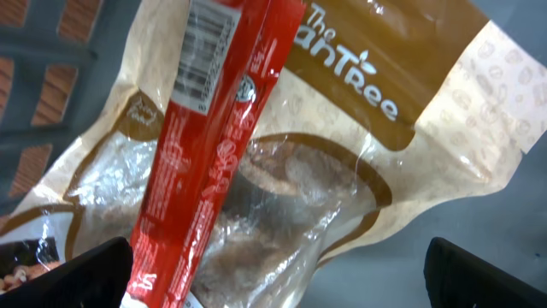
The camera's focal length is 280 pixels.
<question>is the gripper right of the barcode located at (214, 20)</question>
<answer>Yes.</answer>
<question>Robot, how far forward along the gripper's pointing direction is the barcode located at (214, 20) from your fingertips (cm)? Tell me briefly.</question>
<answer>3.2 centimetres along the approach axis.</answer>
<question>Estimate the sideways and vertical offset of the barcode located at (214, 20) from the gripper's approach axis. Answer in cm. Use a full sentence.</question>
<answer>It's 1.9 centimetres to the left and 7.2 centimetres up in the gripper's frame.</answer>
